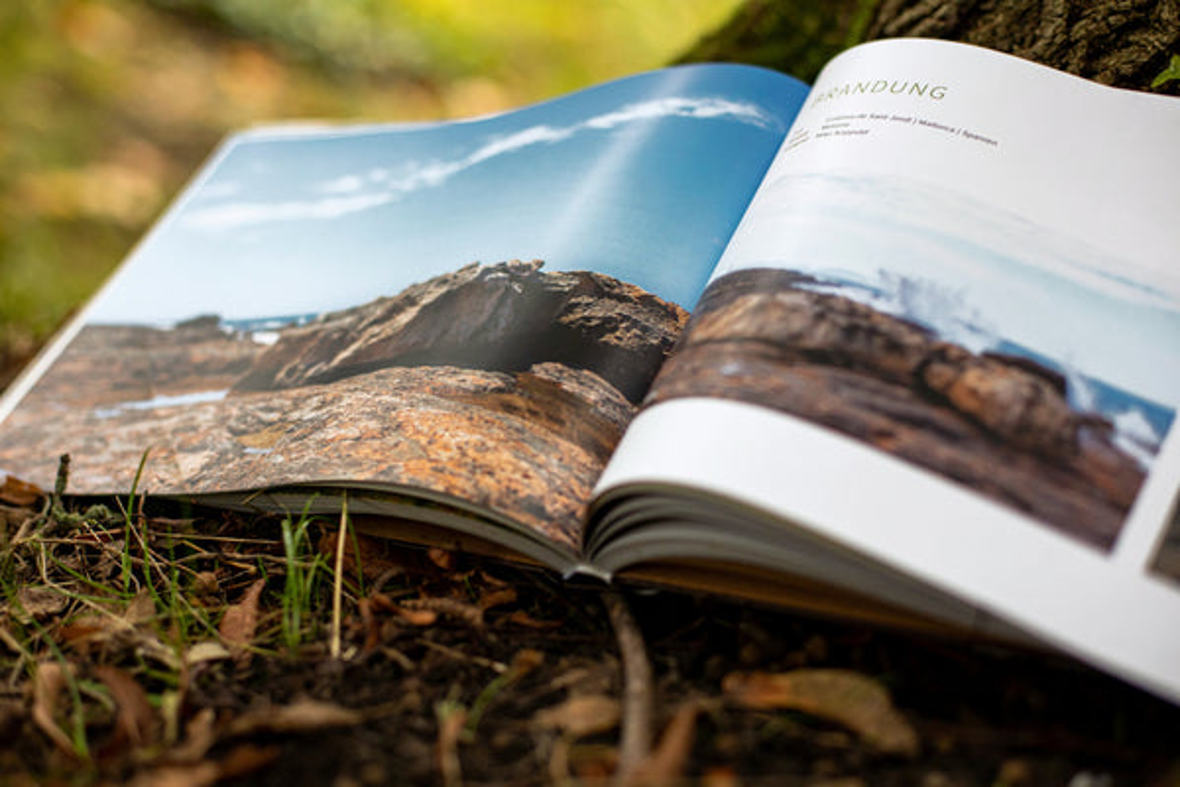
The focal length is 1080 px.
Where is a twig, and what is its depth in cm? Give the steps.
Position in the image: (632, 687)
Endpoints: (618, 593), (626, 780)
Size in pixels = sqrt((626 - 618)^2 + (780 - 593)^2) = 187 px
Physical size: about 5.8 cm
Distance = focal length * physical size / size in pixels = 1080 * 5.8 / 187 = 33.5 cm
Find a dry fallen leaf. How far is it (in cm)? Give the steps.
Position in the image: (828, 703)
Endpoints: (726, 675), (913, 728)
Size in pixels = sqrt((913 - 726)^2 + (728 - 675)^2) = 194 px
Physical size: about 5.8 cm
Distance = focal length * physical size / size in pixels = 1080 * 5.8 / 194 = 32.3 cm
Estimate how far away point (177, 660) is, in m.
0.364
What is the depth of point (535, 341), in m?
0.435
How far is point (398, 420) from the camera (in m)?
0.417
